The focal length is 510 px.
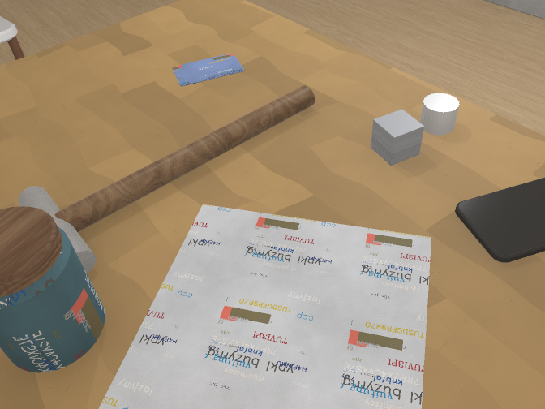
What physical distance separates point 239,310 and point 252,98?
0.989 ft

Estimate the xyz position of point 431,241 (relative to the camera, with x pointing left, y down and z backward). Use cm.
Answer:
(-13.5, 3.1, -43.2)

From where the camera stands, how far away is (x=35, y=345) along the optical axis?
33.7 centimetres

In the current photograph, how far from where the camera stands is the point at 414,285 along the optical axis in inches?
15.79

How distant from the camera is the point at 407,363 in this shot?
354mm

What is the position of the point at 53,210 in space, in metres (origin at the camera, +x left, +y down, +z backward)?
(0.196, 0.005, -0.454)

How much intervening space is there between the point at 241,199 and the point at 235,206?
0.036 ft

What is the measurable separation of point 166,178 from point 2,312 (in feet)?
0.703

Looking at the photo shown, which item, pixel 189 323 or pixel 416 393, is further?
pixel 189 323

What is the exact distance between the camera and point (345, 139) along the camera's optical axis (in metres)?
0.542

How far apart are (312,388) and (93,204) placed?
254mm

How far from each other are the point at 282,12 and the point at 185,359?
94.82 inches

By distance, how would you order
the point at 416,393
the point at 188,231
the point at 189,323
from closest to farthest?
the point at 416,393
the point at 189,323
the point at 188,231

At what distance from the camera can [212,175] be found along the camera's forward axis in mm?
513

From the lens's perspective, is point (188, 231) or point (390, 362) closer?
point (390, 362)

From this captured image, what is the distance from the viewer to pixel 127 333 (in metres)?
0.386

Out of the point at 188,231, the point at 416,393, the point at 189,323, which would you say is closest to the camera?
the point at 416,393

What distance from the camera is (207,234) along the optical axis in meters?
0.454

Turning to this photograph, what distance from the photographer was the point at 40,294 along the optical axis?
313 mm

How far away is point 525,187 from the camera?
1.512ft

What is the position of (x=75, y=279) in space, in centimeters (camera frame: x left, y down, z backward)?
(13.3, 5.0, -34.0)

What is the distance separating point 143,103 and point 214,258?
0.896 ft
